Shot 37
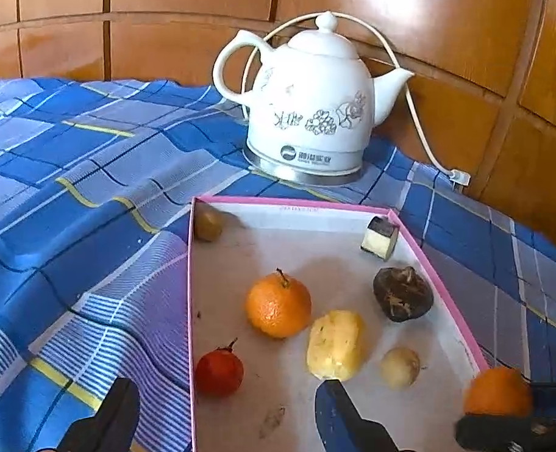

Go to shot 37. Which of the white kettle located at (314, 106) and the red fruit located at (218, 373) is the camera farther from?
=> white kettle
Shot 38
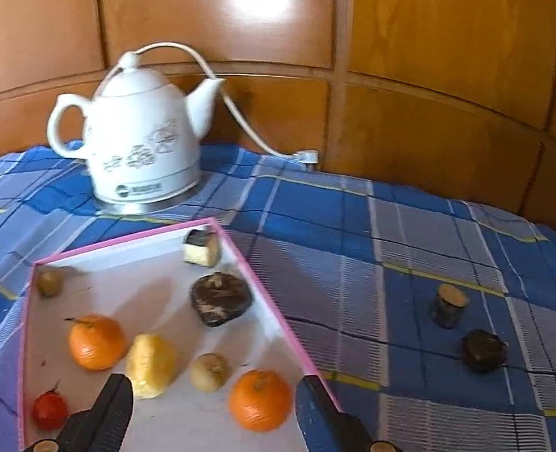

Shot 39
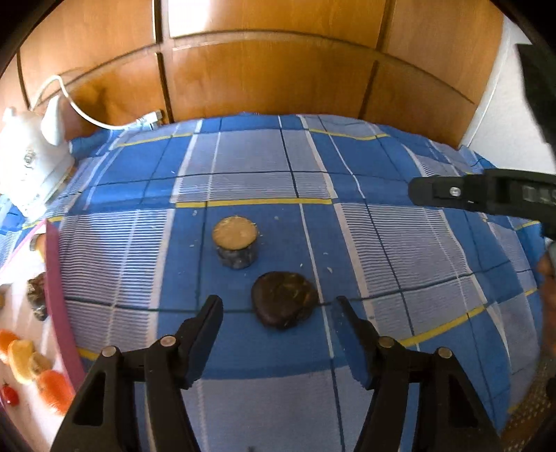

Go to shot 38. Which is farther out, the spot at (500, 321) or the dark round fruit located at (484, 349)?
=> spot at (500, 321)
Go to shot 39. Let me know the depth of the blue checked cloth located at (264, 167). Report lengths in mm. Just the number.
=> 245
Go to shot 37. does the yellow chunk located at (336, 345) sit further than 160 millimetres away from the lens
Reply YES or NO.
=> YES
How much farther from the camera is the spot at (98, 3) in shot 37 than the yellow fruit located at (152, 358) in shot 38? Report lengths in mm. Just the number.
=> 448
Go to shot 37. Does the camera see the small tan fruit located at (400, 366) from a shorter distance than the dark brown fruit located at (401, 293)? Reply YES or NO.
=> YES
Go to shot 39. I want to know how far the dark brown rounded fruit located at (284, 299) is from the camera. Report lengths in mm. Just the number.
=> 137
